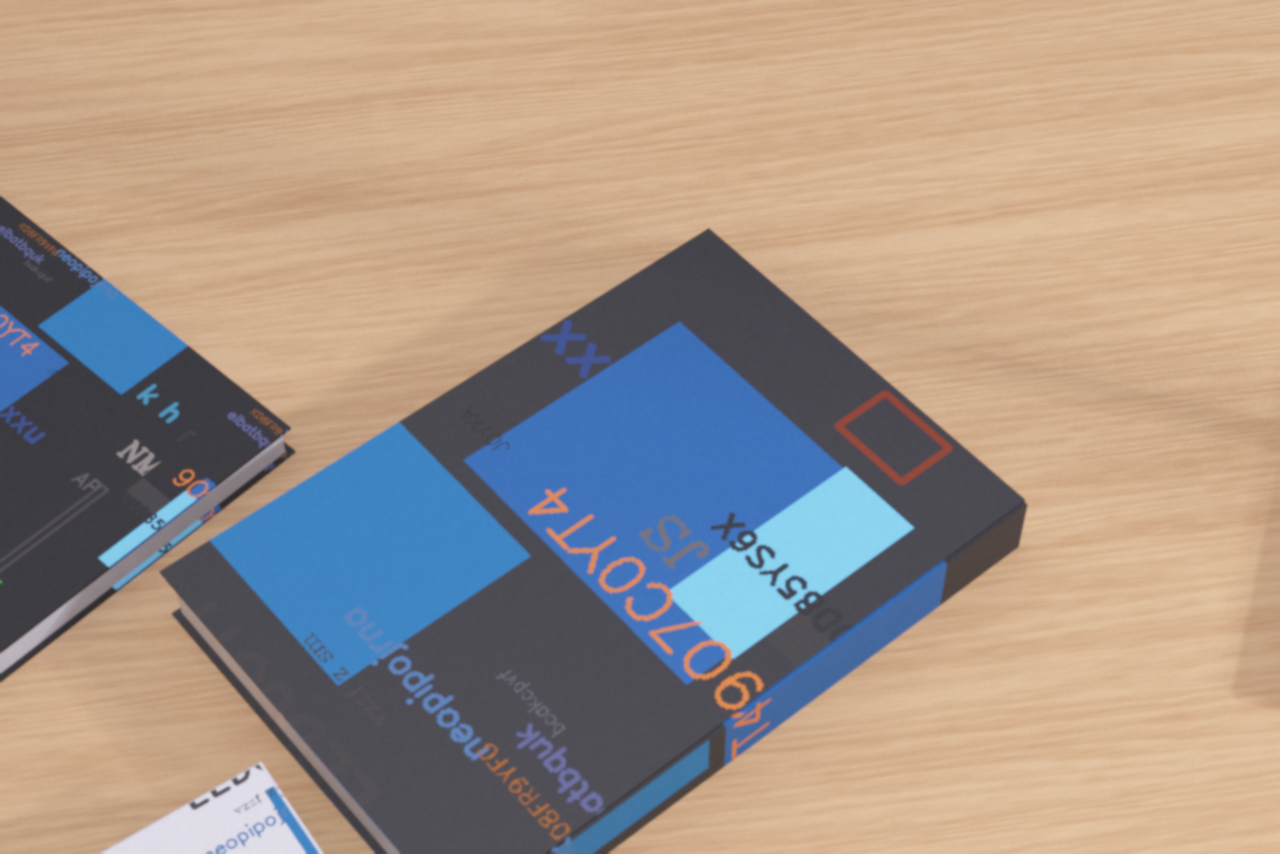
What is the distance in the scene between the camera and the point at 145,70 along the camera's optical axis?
68.6 centimetres

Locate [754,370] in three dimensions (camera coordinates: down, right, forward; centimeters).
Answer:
(-1.4, 2.9, 59.0)

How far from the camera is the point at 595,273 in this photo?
2.087ft

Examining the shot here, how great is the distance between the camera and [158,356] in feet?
1.984

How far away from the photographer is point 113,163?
0.663 metres

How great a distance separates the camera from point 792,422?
0.580m

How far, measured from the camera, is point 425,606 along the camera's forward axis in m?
0.547

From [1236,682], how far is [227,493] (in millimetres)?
251

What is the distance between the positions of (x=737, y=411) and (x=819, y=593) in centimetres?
5.7

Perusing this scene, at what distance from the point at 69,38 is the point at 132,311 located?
12.2 centimetres

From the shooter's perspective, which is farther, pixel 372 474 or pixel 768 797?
pixel 372 474

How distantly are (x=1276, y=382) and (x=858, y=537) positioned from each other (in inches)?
5.16

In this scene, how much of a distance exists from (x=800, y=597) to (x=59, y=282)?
21.9 centimetres

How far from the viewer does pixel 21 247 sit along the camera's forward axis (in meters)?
0.629

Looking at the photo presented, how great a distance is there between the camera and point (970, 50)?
0.690 meters

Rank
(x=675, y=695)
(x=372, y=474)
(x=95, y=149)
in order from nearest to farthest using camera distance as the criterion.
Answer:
(x=675, y=695), (x=372, y=474), (x=95, y=149)

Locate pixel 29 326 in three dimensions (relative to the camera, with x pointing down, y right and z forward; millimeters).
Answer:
(-26, -159, 611)

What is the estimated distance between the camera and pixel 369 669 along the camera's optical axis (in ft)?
1.759

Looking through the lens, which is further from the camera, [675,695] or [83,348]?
[83,348]

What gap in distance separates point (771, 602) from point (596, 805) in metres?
0.067

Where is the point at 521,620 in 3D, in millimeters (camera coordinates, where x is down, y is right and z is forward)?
(45, -28, 544)

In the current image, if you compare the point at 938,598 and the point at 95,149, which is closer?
the point at 938,598

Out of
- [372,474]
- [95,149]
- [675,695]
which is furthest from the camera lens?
[95,149]
